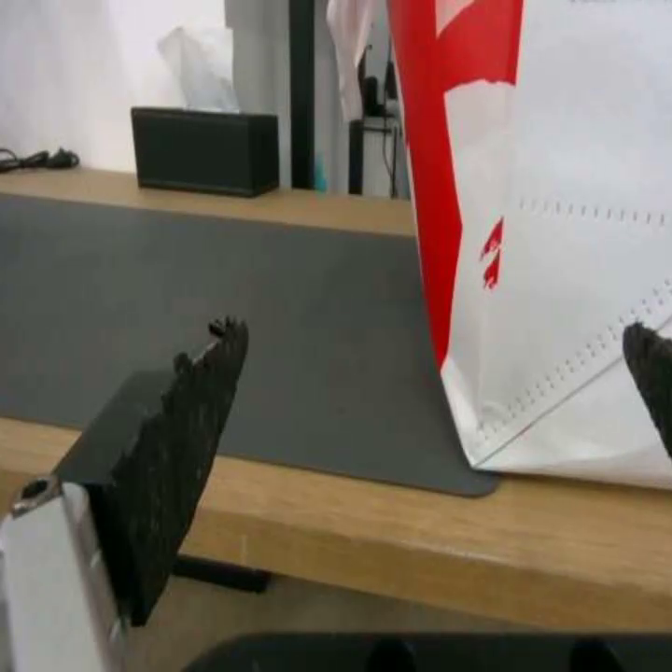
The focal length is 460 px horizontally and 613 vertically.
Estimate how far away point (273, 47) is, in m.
0.970
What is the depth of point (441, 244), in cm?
22.3
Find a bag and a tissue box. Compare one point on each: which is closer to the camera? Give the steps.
Bag: pixel (627, 161), depth ≈ 17.7 cm
Tissue box: pixel (189, 150), depth ≈ 74.4 cm
Comparison: 17.7 < 74.4
Closer: bag
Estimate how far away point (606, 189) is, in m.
0.181
